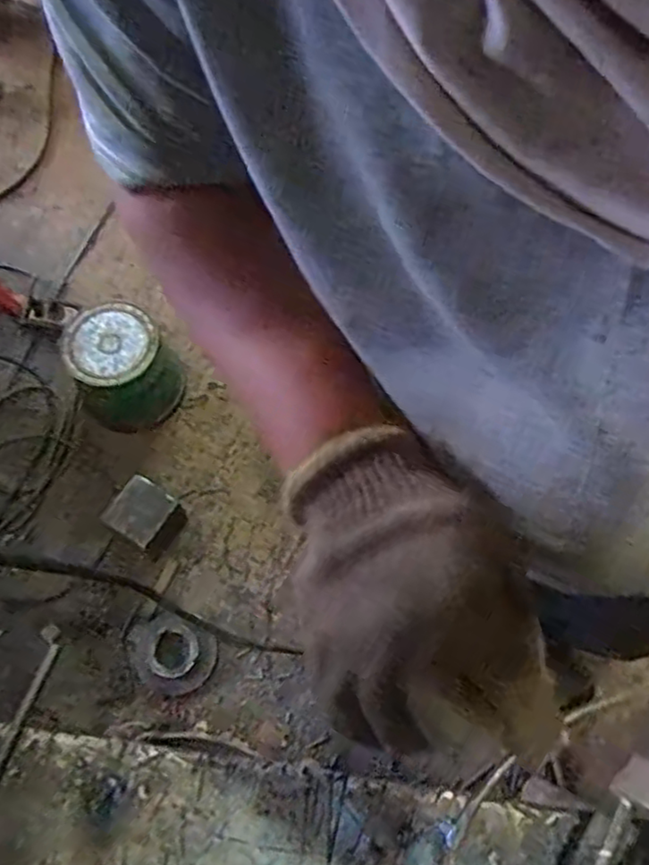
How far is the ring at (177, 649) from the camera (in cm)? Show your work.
Edges: (129, 654), (217, 654)
Real span ≈ 14.9 cm
Span in the image = 217 - 129 = 88 px
Focal length ≈ 680 px
Distance from the camera = focal length · real span / span in the image = 680 · 14.9 / 88 = 115.1 cm
